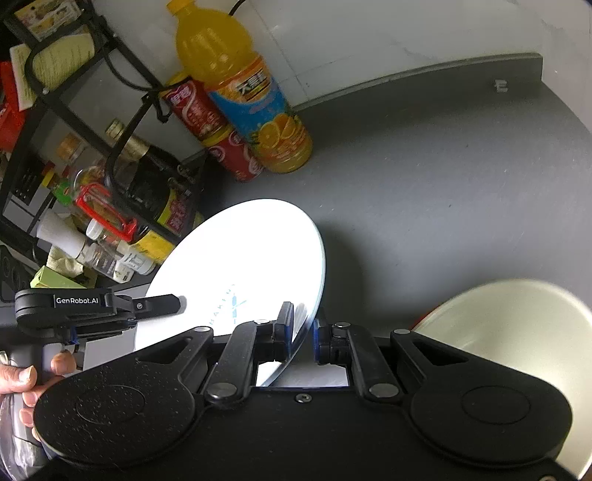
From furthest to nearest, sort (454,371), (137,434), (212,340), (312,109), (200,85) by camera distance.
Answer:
(312,109) → (200,85) → (212,340) → (454,371) → (137,434)

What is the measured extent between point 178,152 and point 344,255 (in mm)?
333

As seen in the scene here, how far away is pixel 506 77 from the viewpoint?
285 mm

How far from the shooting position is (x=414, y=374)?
0.212 feet

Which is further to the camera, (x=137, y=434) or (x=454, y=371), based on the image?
(x=454, y=371)

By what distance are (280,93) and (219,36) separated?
111 mm

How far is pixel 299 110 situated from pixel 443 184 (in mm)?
237

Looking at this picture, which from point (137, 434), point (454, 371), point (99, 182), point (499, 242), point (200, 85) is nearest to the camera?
point (137, 434)

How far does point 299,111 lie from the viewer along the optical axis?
38.6cm

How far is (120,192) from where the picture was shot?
0.795 ft

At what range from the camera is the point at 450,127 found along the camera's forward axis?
31.0 cm

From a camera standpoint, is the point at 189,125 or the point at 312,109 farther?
the point at 312,109

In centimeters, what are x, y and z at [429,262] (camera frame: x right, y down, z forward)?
(12.4, 1.7, 25.1)

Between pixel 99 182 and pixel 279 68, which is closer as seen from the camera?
pixel 99 182

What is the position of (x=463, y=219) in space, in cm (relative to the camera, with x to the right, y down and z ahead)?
(16.7, -2.6, 25.3)

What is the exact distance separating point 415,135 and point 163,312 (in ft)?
1.162

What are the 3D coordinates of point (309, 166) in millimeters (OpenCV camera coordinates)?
(10, -111, 383)

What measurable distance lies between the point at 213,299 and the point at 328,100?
32.3cm

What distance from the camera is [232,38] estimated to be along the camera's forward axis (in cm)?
22.8

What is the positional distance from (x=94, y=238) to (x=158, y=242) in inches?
5.33

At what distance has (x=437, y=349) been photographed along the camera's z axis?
0.240 feet

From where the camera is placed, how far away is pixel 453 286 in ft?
0.753

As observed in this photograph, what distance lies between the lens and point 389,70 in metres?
0.330
